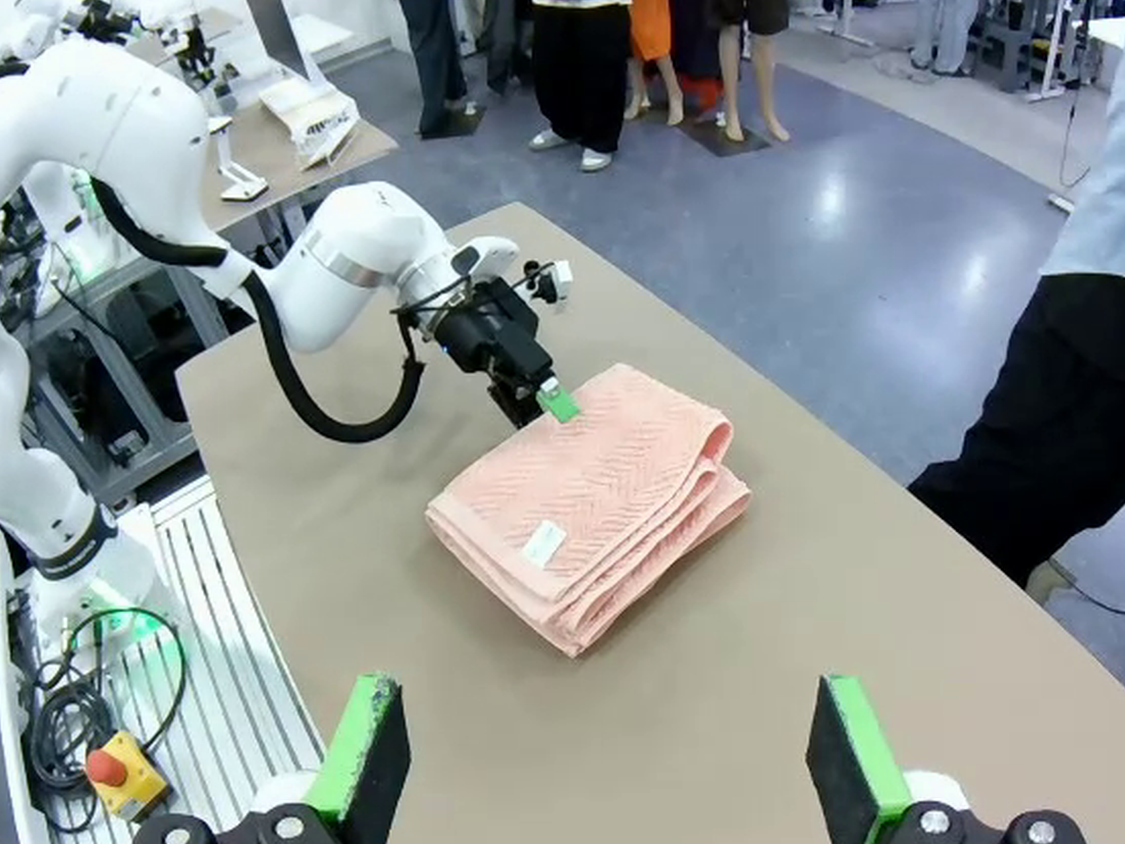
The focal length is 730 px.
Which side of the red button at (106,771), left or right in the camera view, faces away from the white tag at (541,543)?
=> left
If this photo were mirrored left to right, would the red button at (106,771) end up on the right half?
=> yes
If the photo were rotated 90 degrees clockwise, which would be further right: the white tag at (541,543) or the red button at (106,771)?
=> the white tag
